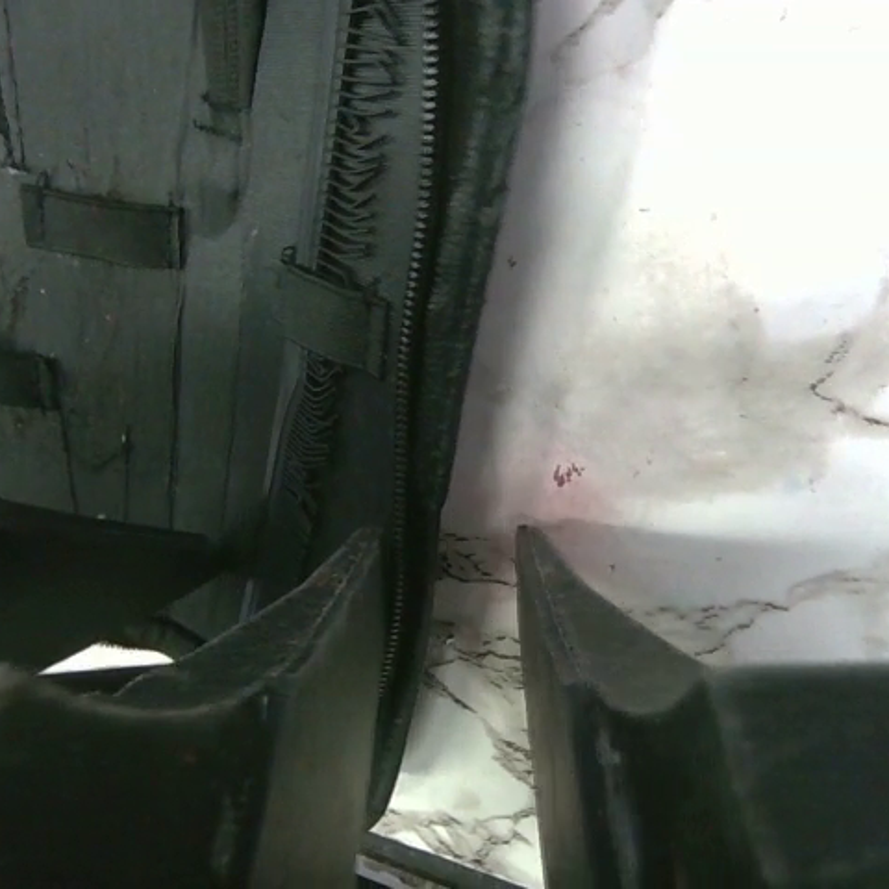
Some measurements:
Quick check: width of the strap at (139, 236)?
15 mm
